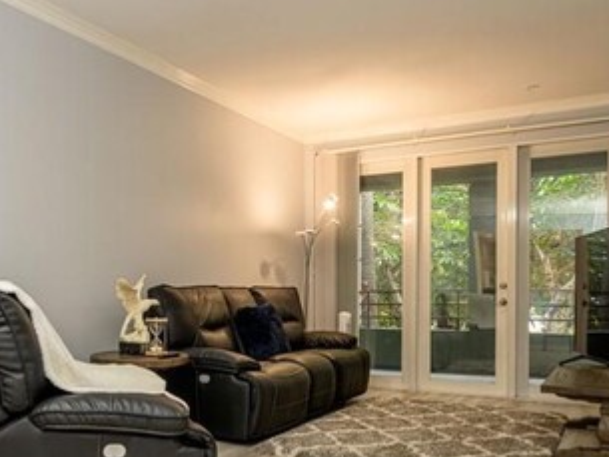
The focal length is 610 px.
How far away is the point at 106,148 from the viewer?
3.91m

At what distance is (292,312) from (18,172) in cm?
275

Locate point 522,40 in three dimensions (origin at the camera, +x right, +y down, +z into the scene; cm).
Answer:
(139, -119, 433)

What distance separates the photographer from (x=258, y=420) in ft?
11.9

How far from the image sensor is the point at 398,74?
4.88 metres

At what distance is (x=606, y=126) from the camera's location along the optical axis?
562 centimetres

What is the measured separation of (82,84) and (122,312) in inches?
57.4

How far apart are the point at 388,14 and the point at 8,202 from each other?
2.44 m

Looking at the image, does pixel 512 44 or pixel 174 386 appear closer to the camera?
pixel 174 386

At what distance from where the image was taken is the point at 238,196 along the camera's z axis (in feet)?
17.7

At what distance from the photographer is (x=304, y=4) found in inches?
145

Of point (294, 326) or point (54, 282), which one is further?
point (294, 326)

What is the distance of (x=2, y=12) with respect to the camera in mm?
3299

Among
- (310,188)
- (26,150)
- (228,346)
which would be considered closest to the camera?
(26,150)

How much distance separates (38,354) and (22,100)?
1.80 metres

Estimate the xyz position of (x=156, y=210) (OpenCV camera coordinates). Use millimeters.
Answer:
(-1068, -120, 4335)

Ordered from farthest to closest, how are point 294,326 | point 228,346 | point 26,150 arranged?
point 294,326
point 228,346
point 26,150

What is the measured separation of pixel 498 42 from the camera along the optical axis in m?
4.34

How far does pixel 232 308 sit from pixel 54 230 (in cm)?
152

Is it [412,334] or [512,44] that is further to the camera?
[412,334]

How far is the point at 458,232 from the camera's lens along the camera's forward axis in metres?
6.04

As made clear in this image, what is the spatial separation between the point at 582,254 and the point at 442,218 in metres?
1.73

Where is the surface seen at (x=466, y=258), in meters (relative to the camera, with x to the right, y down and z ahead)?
(1.49, 0.31, 5.97)
